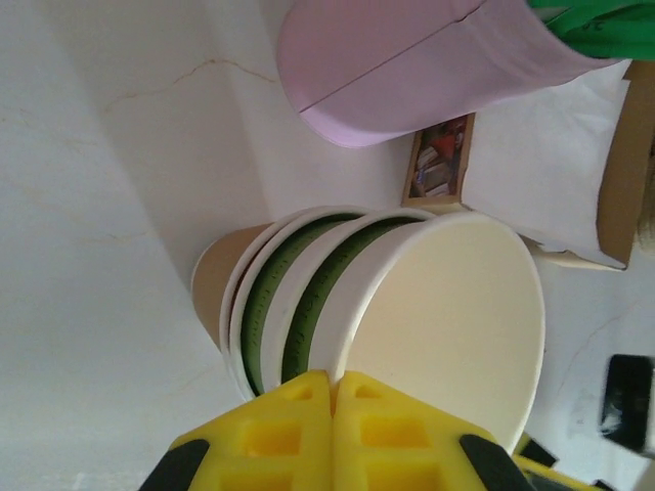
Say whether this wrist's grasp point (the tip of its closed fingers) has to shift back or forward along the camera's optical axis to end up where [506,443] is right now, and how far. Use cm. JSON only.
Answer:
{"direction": "forward", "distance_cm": 3.4}

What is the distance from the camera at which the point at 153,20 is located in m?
0.211

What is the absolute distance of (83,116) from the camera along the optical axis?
197 mm

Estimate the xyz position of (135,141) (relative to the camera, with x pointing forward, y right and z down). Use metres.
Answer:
(0.209, -0.101, -0.054)

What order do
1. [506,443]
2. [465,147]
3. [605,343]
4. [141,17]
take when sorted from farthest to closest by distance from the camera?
[605,343] → [465,147] → [141,17] → [506,443]

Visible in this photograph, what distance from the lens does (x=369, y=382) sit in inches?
3.31

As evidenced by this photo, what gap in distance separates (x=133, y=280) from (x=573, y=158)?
362 millimetres

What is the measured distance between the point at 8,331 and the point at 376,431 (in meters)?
0.196

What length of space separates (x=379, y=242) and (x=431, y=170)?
0.186 meters

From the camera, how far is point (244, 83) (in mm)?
235

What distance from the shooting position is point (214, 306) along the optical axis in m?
0.183

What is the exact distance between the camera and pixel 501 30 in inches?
5.12

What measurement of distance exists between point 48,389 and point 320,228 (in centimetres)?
16.4

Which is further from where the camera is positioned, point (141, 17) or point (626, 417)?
point (141, 17)

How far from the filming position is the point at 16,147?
7.29 inches

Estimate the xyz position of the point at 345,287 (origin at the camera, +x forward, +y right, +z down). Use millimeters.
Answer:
(98, 4, 10)

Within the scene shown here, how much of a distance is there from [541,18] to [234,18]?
17.2cm

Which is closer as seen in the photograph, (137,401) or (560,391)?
(137,401)

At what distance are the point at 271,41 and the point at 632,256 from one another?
461 millimetres

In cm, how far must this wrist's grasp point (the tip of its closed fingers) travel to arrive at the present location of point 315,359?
0.9

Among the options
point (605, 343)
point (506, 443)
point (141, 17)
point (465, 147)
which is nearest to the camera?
point (506, 443)

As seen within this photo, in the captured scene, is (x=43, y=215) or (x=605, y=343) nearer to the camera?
(x=43, y=215)

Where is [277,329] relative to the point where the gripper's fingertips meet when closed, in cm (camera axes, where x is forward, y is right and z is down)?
(1.9, -1.6, -1.1)

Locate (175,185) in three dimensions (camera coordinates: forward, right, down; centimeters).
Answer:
(21.9, -8.3, -3.2)

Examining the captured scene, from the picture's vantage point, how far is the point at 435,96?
178 millimetres

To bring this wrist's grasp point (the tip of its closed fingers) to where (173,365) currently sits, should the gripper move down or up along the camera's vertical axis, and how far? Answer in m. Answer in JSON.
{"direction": "down", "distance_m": 0.032}

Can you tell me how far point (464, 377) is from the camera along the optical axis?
14.6 cm
